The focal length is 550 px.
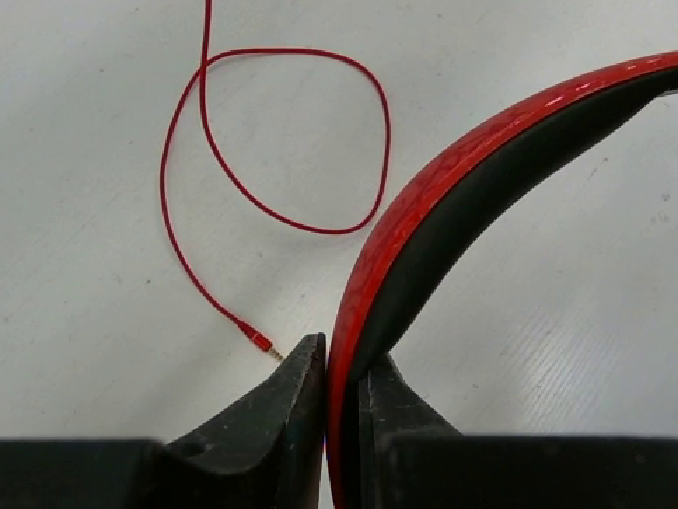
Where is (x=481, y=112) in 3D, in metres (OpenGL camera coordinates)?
(0.100, 0.099, -0.386)

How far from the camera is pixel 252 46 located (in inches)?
15.61

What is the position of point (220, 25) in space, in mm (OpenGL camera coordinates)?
(-83, 161, -401)

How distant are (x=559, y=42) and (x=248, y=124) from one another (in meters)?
0.233

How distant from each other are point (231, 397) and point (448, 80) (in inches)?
10.24

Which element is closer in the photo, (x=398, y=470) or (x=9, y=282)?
(x=398, y=470)

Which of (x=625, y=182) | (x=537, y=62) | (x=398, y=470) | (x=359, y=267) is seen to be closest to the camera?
(x=398, y=470)

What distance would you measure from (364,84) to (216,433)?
0.343 meters

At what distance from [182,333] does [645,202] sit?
12.55 inches

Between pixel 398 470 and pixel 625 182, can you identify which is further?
pixel 625 182

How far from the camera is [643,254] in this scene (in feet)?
1.176

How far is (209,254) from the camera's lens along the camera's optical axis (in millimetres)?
354

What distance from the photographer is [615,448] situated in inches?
1.38

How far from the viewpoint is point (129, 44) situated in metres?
0.395

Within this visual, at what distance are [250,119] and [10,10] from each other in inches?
7.32

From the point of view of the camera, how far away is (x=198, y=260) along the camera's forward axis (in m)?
0.353

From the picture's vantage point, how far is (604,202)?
36.8cm

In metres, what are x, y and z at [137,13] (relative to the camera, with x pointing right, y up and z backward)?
(-0.141, 0.169, -0.402)

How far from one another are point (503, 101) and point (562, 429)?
0.225m

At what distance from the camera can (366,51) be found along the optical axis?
39.8 cm

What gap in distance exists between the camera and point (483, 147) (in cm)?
11.3

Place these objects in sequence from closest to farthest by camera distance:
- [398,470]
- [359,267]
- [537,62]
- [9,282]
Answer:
[398,470]
[359,267]
[9,282]
[537,62]
